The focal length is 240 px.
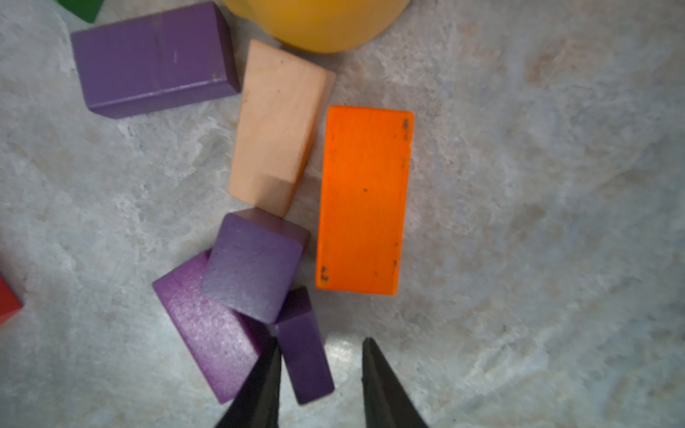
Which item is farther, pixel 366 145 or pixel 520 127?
pixel 520 127

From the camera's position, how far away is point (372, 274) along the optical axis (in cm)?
9.3

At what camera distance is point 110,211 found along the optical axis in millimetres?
121

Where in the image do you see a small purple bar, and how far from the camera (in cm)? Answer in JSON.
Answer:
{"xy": [305, 352], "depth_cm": 9.6}

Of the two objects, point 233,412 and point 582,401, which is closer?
point 233,412

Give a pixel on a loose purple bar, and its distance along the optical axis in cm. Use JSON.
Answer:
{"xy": [154, 59], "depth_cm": 9.6}

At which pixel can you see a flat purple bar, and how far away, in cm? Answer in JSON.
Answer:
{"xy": [207, 325], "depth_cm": 10.4}

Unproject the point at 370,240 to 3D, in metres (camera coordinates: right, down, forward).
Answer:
(0.016, 0.010, 0.092)

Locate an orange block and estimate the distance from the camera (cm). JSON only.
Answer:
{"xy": [365, 200], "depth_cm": 9.0}

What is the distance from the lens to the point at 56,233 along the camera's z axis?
12.3cm

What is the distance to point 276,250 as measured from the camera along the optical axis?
0.09 metres

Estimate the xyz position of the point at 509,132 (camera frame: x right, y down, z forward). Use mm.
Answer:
(87, -36, 115)

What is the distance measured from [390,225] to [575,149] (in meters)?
0.10

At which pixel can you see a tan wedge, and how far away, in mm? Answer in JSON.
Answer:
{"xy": [276, 125], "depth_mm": 99}

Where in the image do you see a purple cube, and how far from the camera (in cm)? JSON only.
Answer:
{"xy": [253, 265], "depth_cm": 9.1}

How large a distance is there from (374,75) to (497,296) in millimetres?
118

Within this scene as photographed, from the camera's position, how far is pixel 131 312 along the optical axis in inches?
4.93

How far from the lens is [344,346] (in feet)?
0.41

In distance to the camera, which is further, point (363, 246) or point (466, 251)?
point (466, 251)

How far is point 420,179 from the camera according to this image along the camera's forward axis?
116 mm

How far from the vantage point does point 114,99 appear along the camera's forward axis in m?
0.10

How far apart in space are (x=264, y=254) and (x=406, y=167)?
0.199 feet

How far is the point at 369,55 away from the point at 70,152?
153 mm
